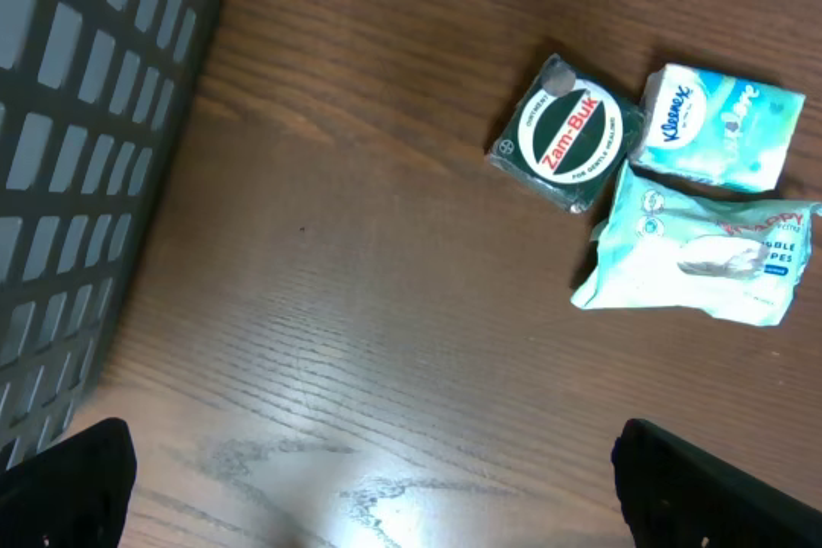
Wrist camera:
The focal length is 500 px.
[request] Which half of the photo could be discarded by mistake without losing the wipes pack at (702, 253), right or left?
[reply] left
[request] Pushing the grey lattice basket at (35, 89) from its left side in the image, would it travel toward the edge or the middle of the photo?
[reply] the middle
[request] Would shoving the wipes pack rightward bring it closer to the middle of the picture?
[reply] no
